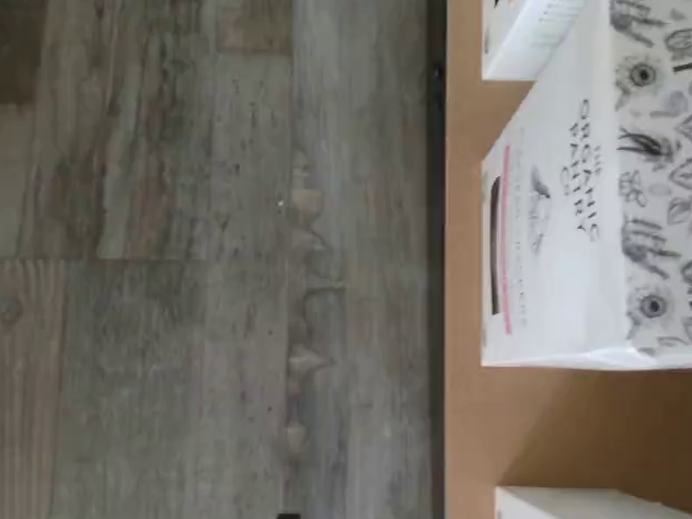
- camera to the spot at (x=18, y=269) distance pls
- 438 mm.
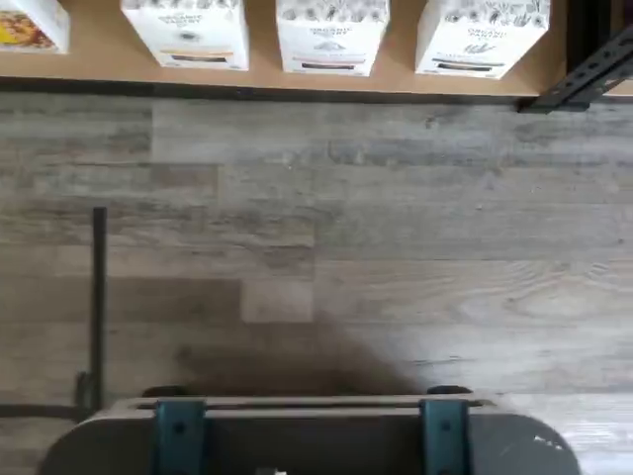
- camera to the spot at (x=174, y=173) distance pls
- 895 mm.
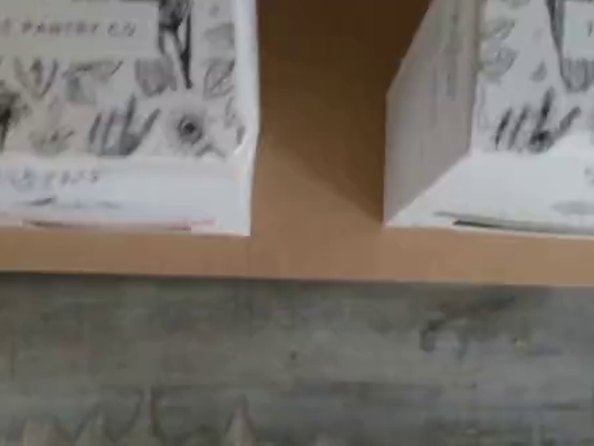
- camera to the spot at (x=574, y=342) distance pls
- 458 mm.
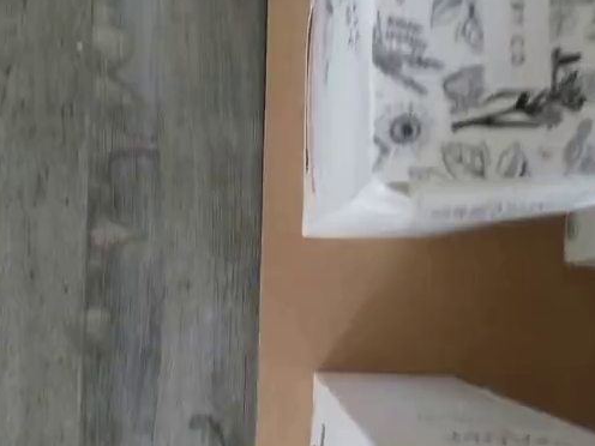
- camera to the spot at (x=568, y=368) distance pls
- 340 mm.
